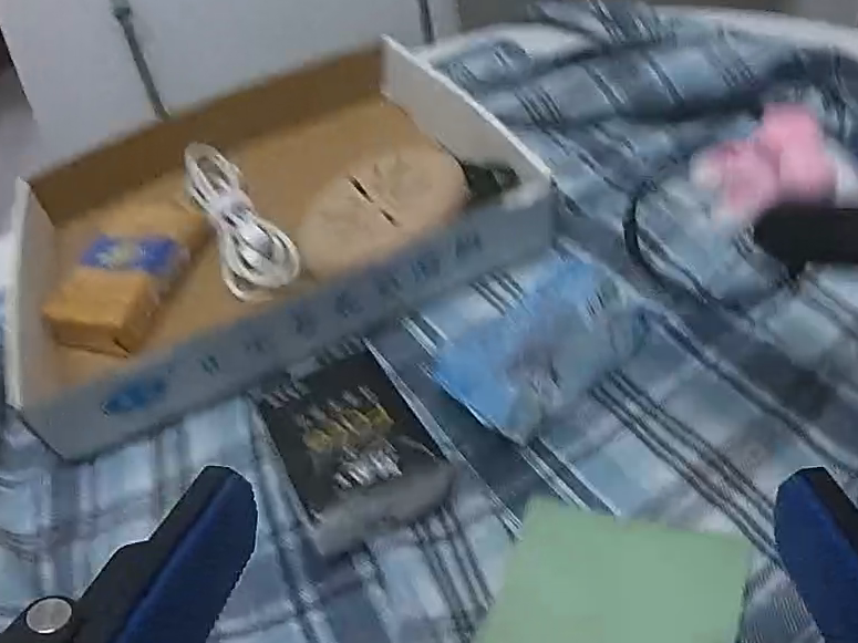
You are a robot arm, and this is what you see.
Operator: How much jaw opening does the blue packet require? Answer in m.
Robot: 0.039 meters
Operator: distance from camera to the cardboard box? Answer in m.
Robot: 0.396 meters
